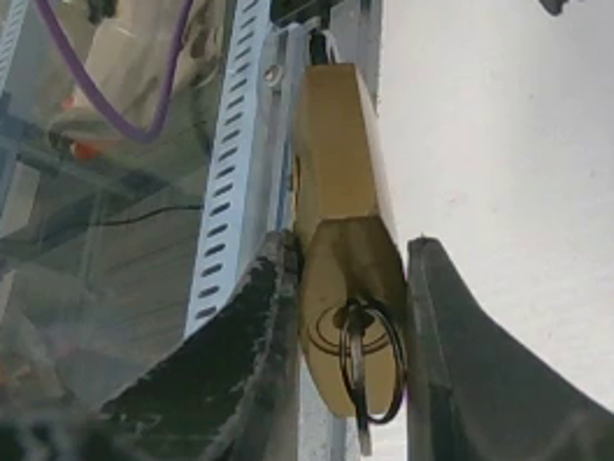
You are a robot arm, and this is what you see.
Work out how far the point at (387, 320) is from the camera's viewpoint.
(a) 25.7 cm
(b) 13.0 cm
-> (b) 13.0 cm
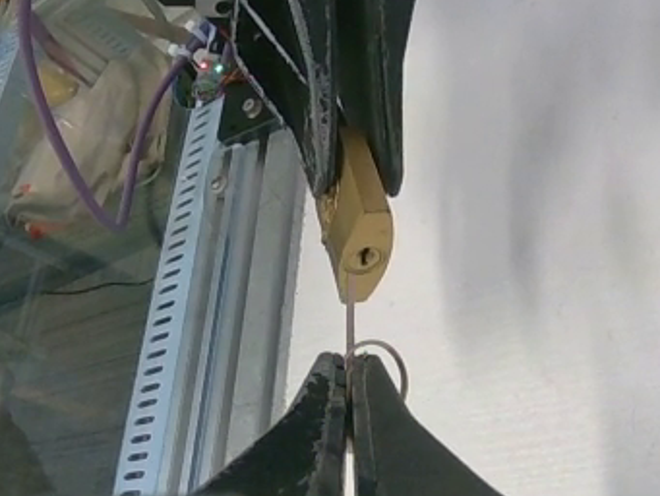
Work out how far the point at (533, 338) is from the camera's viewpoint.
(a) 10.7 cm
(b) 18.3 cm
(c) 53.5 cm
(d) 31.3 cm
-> (d) 31.3 cm
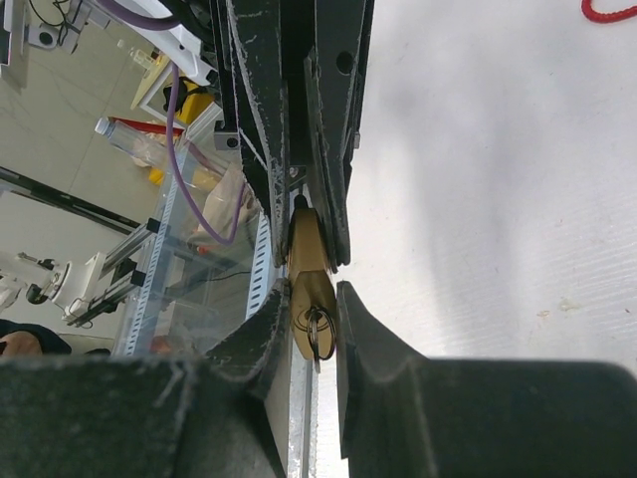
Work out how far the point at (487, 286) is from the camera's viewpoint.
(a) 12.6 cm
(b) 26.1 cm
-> (b) 26.1 cm
